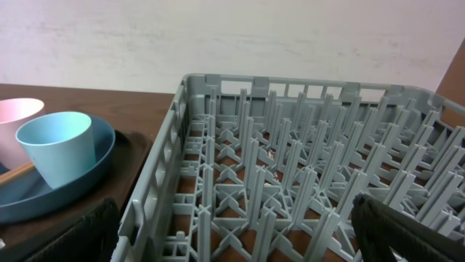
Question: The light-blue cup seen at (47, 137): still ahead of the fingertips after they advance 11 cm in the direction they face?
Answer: yes

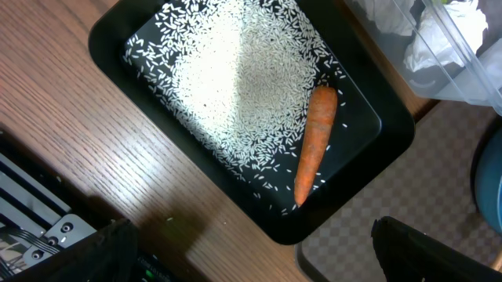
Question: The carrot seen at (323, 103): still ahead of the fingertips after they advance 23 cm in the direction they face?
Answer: no

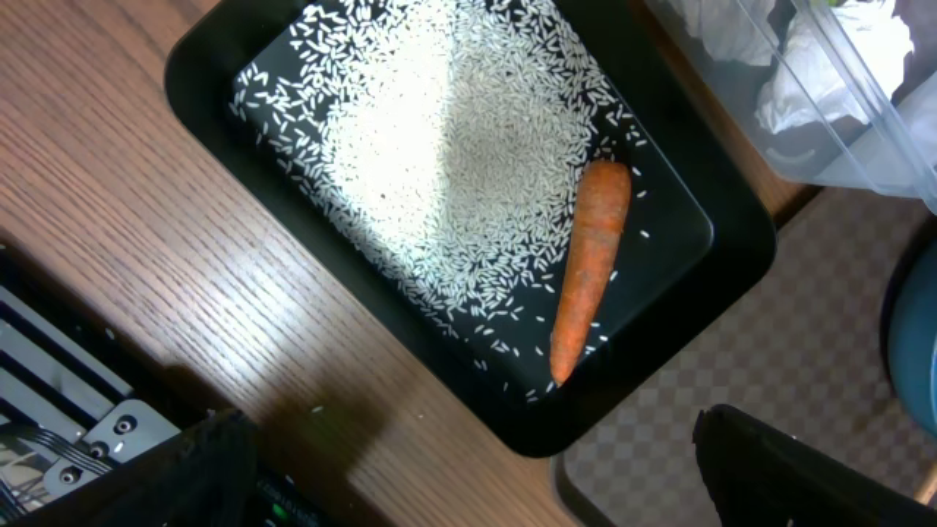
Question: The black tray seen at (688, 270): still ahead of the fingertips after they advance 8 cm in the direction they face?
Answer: yes

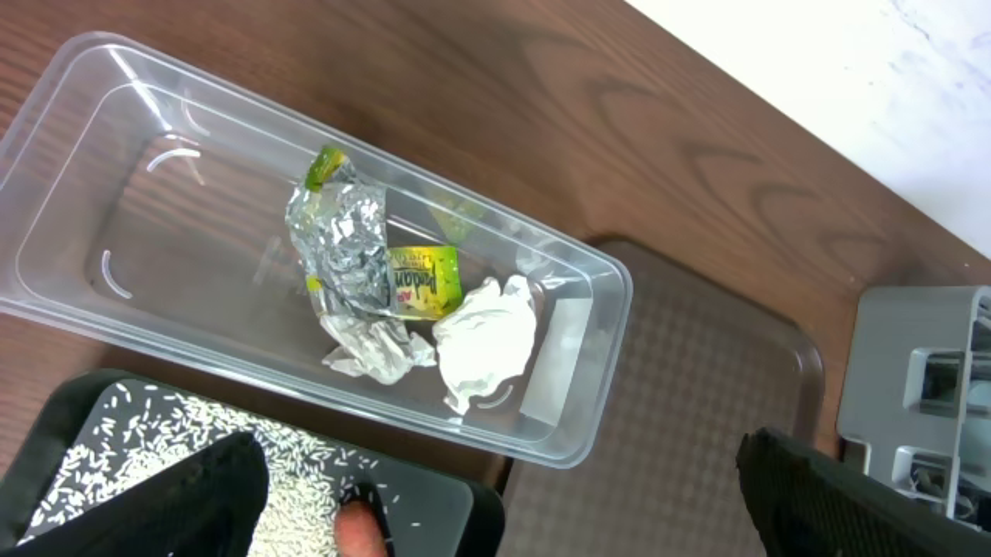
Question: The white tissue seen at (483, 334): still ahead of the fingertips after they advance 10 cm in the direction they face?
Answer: yes

